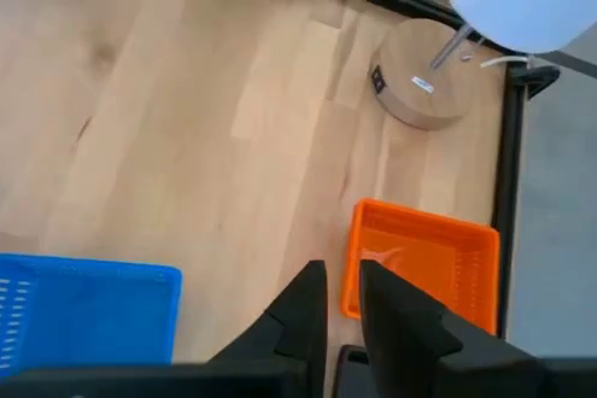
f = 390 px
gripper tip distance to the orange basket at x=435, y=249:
36.8 cm
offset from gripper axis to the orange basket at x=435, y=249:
right 13.5 cm and down 13.8 cm
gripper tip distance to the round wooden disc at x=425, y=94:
42.6 cm
